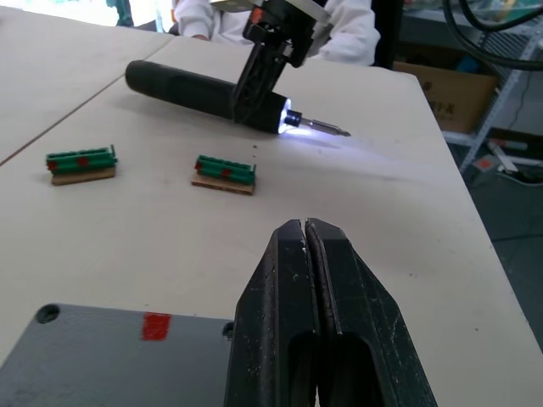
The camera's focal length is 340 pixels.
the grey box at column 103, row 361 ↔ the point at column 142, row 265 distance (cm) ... 10
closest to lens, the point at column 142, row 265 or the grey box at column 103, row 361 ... grey box at column 103, row 361
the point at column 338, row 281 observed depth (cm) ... 7
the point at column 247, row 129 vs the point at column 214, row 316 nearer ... point at column 214, row 316
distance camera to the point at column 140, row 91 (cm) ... 35
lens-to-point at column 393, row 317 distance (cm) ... 6
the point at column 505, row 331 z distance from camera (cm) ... 20
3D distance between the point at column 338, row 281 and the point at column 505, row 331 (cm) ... 19
